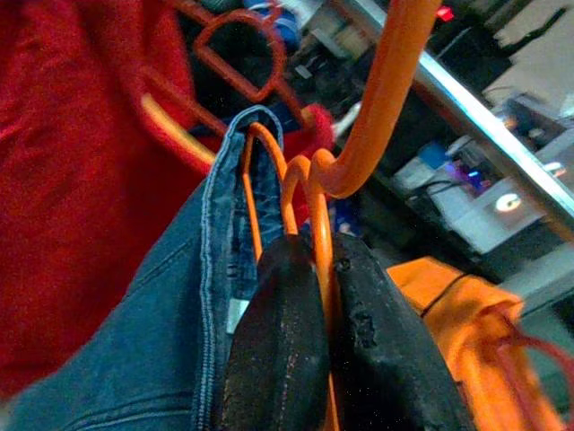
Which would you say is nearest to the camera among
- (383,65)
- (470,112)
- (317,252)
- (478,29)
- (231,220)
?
(383,65)

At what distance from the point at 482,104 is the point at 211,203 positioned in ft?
0.666

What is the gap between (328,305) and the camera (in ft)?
0.242

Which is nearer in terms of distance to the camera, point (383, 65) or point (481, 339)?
point (383, 65)

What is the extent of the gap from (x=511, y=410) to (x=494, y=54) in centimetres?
95.3

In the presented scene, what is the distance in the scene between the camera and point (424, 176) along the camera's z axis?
3.817 ft

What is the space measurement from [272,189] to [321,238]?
122mm

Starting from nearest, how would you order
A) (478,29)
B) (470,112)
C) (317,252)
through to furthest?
(317,252)
(470,112)
(478,29)

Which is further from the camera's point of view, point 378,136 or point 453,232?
point 453,232

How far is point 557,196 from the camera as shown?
0.228 meters

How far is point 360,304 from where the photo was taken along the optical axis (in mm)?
66

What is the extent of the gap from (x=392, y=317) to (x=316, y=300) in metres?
0.014

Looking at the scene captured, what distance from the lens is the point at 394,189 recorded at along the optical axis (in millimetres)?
1082

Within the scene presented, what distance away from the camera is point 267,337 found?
6.2 cm

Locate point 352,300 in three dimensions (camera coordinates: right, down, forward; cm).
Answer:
(1.3, 1.7, 6.7)

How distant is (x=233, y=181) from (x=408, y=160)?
98.1 cm

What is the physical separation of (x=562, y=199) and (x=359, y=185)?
0.226 m

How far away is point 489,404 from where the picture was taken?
0.253 m

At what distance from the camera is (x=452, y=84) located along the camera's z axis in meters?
0.254

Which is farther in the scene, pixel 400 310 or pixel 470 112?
pixel 470 112

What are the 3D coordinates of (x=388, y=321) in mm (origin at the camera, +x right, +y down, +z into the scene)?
(18, 20, 63)

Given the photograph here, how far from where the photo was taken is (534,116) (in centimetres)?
122.8

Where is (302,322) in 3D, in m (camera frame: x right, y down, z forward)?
(0.003, 0.020, 0.063)
